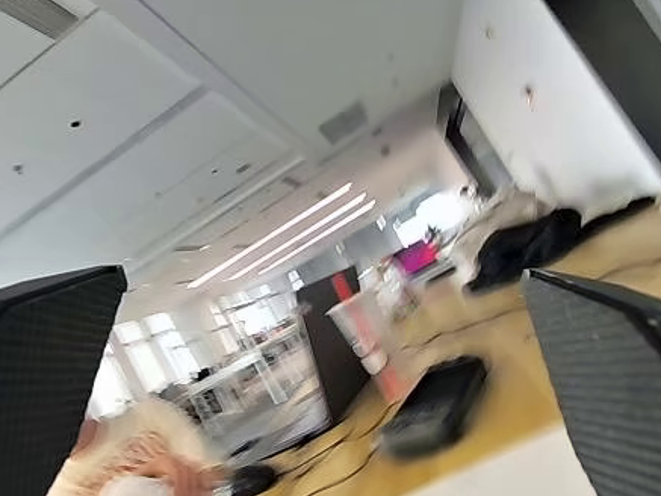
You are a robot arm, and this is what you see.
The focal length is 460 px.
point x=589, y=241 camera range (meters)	0.971
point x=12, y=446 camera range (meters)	0.060
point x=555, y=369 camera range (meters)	0.081
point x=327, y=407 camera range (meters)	0.726
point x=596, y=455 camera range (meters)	0.070
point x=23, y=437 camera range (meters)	0.063
